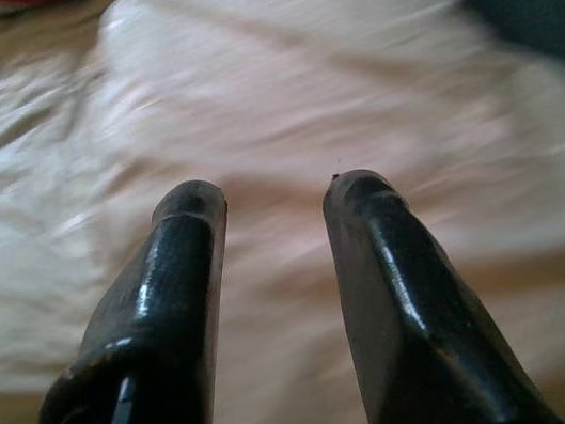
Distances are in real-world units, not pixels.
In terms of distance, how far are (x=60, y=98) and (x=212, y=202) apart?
61.9 cm

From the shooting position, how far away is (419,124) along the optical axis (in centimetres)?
29.8

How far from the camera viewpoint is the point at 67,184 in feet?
1.56

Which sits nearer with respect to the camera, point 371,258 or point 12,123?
point 371,258

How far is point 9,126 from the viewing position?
1.851 feet

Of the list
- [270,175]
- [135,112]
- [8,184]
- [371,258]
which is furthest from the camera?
[8,184]

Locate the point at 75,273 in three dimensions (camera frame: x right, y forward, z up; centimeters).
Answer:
(-19.5, 39.5, -5.8)

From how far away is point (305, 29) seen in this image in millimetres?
377

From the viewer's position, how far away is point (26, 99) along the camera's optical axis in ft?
2.00

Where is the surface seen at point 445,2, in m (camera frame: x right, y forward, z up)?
(0.145, 0.378, 0.187)

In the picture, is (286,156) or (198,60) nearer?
(286,156)

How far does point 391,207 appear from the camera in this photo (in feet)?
0.25

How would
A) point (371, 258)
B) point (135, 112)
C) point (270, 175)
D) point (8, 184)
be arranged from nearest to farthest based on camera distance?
1. point (371, 258)
2. point (270, 175)
3. point (135, 112)
4. point (8, 184)

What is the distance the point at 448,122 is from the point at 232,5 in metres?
0.25

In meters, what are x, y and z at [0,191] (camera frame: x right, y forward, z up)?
(-0.331, 0.487, 0.024)

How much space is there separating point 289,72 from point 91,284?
0.26m

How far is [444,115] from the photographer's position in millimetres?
300

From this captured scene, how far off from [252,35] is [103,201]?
0.20 m

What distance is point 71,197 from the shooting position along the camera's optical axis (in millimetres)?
461

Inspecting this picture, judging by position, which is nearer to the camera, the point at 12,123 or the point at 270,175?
the point at 270,175

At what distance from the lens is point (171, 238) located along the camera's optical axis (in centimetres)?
6.7

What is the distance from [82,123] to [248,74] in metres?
0.31

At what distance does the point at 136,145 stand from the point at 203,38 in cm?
13.7
